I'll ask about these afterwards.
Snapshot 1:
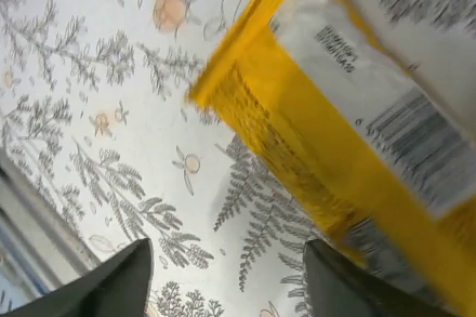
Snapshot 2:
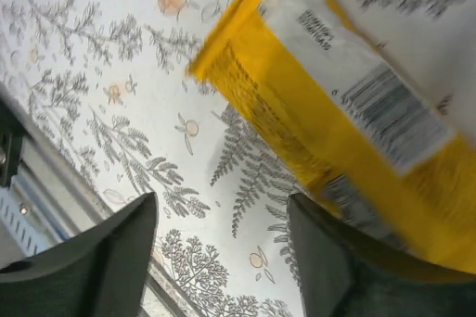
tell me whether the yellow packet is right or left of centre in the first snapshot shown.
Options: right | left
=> right
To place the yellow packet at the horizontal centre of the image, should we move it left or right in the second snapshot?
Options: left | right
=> left
